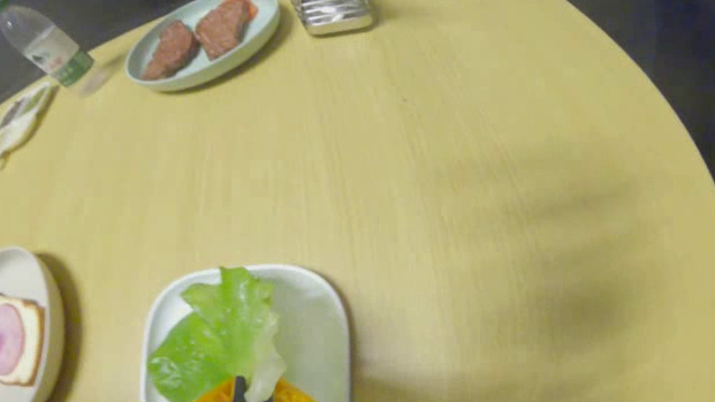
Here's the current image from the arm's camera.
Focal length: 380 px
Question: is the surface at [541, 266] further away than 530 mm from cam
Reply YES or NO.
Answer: NO

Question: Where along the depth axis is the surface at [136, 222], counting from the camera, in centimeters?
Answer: 29.3 cm

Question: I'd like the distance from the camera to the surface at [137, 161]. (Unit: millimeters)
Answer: 335 mm

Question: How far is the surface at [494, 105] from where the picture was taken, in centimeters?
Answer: 30.8 cm

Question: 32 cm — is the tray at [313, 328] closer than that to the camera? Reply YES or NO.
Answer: YES

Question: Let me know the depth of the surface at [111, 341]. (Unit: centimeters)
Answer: 23.1 cm

